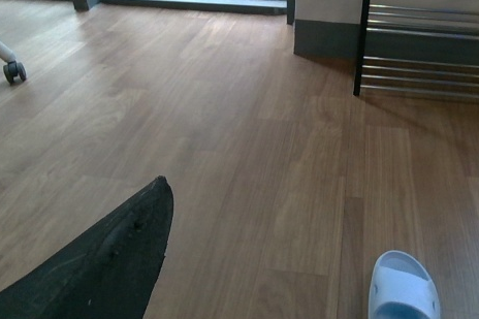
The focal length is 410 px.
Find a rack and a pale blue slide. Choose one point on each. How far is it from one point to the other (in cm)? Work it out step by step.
Rack: at (460, 81), depth ≈ 113.9 cm
Pale blue slide: at (404, 300), depth ≈ 55.4 cm
Offset in the image plane ≈ 45.2 cm
Depth offset = 113.9 − 55.4 = 58.5 cm
Distance = √(offset in the image plane² + depth offset²) = √(45.2² + 58.5²) = 73.9 cm
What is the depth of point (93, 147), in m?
0.897
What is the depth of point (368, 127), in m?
0.948
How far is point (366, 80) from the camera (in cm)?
114.9
